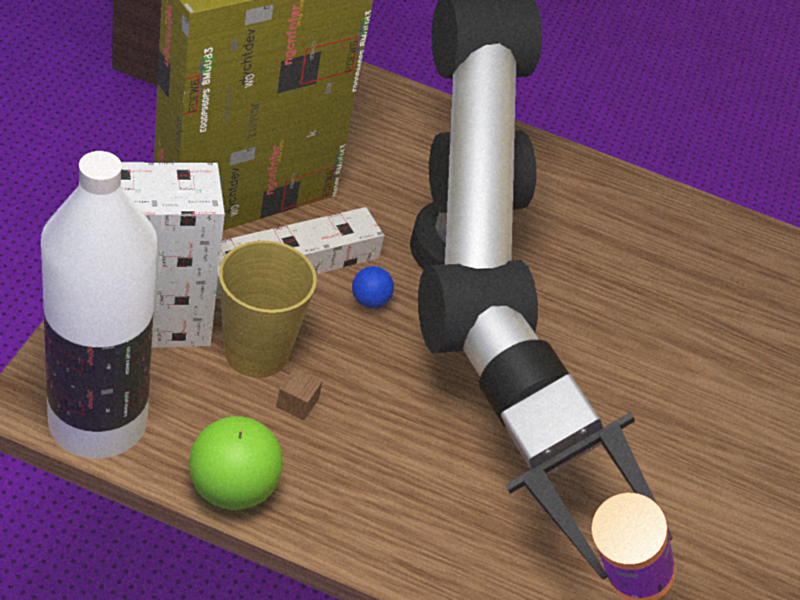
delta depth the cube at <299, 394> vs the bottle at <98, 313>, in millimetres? 191
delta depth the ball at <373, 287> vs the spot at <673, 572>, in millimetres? 259
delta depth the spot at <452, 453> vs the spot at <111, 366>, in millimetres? 163
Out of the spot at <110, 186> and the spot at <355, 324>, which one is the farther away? spot at <355, 324>
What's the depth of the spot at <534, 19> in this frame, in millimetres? 1257
